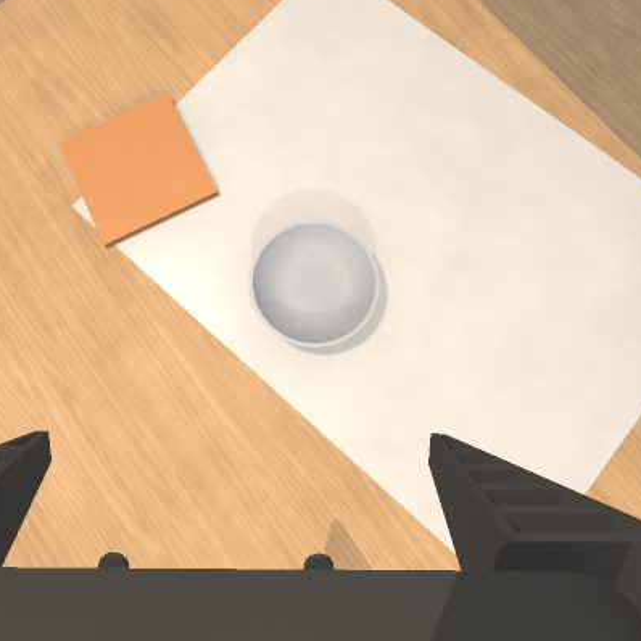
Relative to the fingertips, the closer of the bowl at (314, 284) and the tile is the bowl.
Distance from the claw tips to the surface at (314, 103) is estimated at 14 inches.
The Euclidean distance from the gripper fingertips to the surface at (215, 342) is 11 inches.
